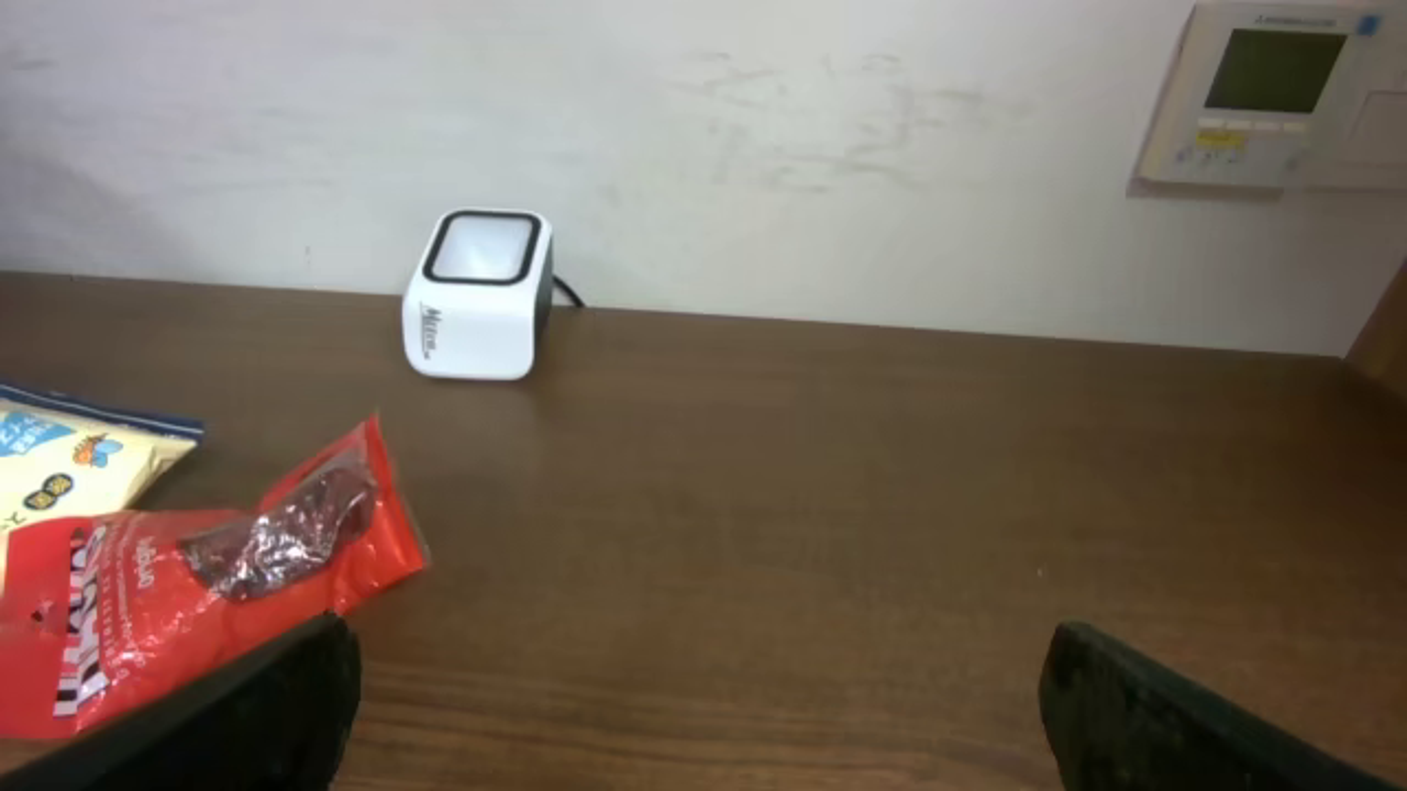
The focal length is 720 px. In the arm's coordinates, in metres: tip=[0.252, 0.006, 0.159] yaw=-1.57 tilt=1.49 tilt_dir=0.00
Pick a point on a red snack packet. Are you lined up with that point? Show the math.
Red snack packet: pixel (148, 594)
Where the gripper would land if lowered vertically: below the image
Gap right in the image ≈ -0.205 m
Gap up in the image ≈ 0.131 m
Image right, in the arm's axes = (cos(yaw), sin(yaw)) = (cos(-1.57), sin(-1.57)) = (0.001, -1.000)
Image up, in the arm's axes = (-sin(yaw), cos(yaw)) = (1.000, 0.001)
Move = gap right * image right + gap up * image up = -0.205 * (0.001, -1.000) + 0.131 * (1.000, 0.001) = (0.131, 0.205) m
New position = tip + move = (0.252, 0.006) + (0.131, 0.205) = (0.383, 0.211) m
Distance to move = sqrt(0.131^2 + 0.205^2) = 0.243 m
Lined up (within 0.02 m)? 0.243 >= 0.02, so no
